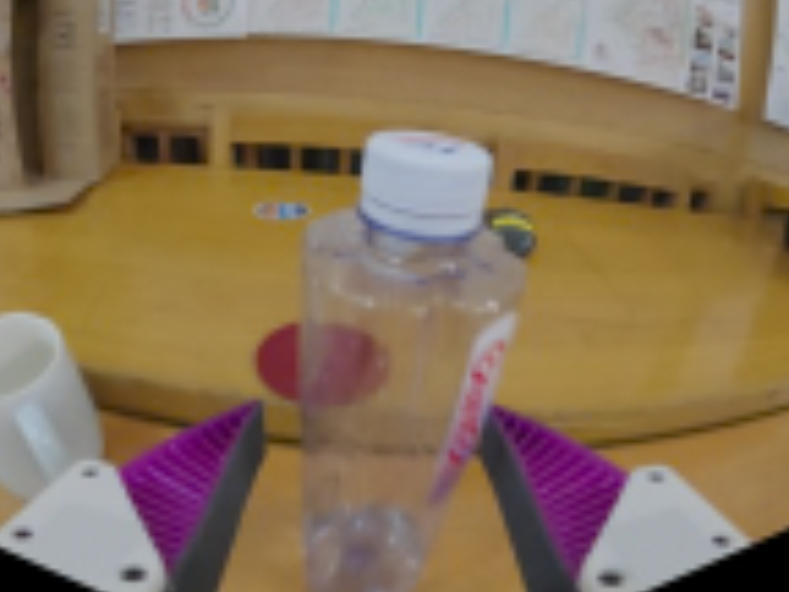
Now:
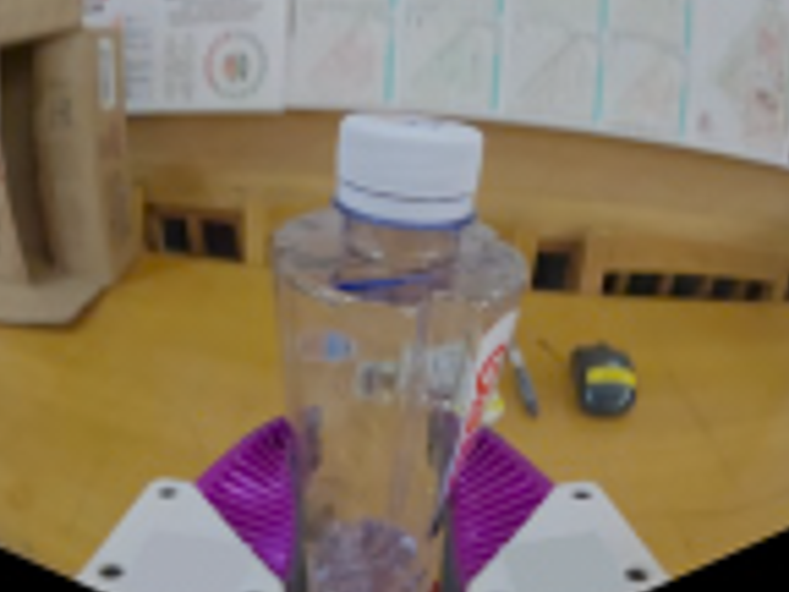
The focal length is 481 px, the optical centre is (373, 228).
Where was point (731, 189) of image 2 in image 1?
[629, 109]
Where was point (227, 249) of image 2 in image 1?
[192, 157]
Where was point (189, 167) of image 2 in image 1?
[162, 89]
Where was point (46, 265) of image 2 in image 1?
[37, 173]
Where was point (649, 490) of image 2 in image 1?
[549, 302]
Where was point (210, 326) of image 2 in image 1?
[187, 203]
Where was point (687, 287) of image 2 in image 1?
[595, 190]
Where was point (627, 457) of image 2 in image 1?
[529, 281]
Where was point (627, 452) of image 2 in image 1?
[529, 278]
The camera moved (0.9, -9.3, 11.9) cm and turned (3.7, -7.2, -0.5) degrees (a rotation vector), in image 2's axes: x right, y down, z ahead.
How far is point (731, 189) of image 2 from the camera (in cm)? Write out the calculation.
Match in image 1: (629, 109)
Lens distortion: too large to triangulate
Depth ≈ 52.3 cm
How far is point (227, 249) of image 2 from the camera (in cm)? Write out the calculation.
Match in image 1: (192, 157)
Lens distortion: too large to triangulate
Depth ≈ 67.8 cm
